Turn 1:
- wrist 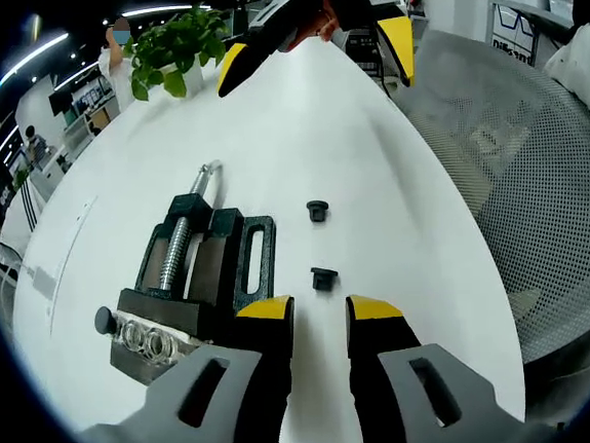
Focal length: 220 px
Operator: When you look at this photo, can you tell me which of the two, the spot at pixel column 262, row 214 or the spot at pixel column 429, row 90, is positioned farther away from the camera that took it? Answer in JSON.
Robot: {"result": "spot at pixel column 429, row 90"}
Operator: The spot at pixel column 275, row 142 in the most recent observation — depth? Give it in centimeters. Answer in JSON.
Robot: {"result_cm": 26.9}
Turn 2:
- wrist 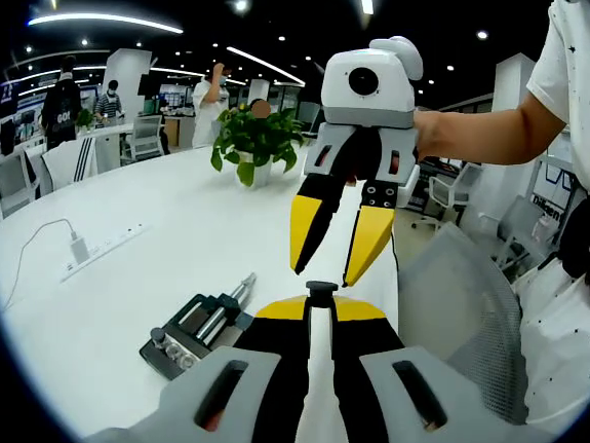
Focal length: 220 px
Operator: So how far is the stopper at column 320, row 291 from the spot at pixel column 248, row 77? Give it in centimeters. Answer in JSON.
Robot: {"result_cm": 650.5}
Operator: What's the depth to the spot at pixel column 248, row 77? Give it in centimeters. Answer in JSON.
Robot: {"result_cm": 504.0}
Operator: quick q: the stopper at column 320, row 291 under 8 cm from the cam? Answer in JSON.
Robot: {"result": false}
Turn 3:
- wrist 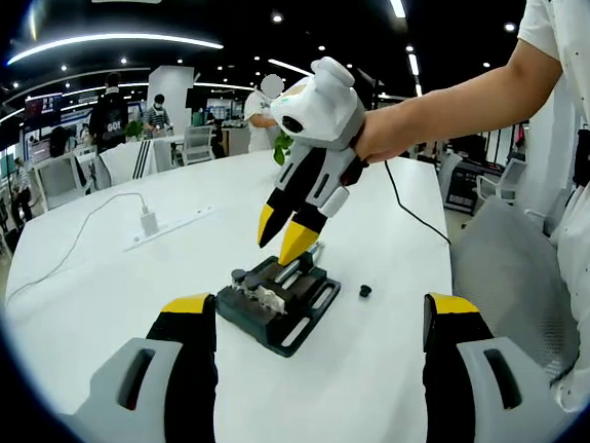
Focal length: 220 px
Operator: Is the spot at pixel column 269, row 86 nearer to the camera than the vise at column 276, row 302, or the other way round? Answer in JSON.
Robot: {"result": "vise at column 276, row 302"}
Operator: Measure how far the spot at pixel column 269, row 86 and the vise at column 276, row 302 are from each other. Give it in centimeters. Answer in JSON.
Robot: {"result_cm": 169.2}
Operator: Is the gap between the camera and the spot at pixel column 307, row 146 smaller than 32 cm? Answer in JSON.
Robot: {"result": true}
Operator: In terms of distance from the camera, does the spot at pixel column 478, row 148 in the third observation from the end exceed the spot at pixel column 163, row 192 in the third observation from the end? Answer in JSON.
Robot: {"result": false}
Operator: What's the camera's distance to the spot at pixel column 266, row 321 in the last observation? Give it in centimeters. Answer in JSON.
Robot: {"result_cm": 21.8}
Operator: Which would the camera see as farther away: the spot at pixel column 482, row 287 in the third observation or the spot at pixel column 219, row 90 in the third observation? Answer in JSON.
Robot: {"result": "spot at pixel column 219, row 90 in the third observation"}
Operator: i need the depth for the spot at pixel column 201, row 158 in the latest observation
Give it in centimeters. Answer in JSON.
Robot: {"result_cm": 291.2}
